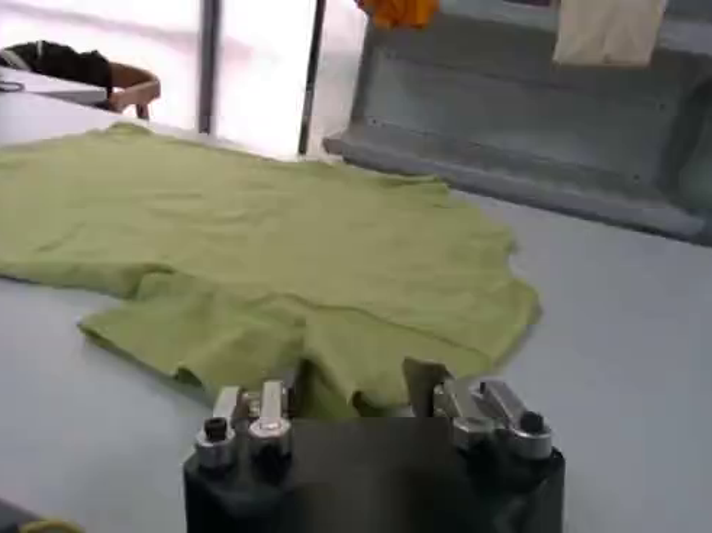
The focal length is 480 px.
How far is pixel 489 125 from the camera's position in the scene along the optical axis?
1.459 metres

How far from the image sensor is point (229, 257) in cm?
30.4

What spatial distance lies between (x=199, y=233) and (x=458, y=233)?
20.6cm

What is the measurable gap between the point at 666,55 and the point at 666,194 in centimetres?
40.6

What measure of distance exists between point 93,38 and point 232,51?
2.251ft

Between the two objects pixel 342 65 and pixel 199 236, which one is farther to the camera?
pixel 342 65

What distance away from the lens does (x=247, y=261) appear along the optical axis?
0.988 feet

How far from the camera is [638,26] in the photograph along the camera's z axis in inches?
38.60

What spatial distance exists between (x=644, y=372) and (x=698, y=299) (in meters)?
0.153

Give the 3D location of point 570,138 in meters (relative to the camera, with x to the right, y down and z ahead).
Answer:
(0.625, -0.373, 1.415)

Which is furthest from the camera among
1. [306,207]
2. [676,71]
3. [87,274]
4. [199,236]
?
[676,71]

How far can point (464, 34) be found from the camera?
1.398 metres

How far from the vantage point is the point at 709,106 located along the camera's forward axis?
49.98 inches

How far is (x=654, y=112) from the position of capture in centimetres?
134.7

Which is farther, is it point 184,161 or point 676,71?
point 676,71

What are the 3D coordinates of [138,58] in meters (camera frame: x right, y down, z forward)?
(-0.914, -0.871, 1.999)

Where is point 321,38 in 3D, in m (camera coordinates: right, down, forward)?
(-0.080, -0.516, 1.092)

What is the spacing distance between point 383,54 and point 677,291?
1.299 metres

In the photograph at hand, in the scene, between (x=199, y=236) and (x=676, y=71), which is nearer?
(x=199, y=236)

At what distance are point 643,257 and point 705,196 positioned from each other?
89.3 centimetres

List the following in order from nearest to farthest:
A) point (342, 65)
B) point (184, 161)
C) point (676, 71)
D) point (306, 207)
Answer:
point (306, 207)
point (184, 161)
point (676, 71)
point (342, 65)

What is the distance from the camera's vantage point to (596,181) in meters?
1.203

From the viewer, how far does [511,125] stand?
1.453 m
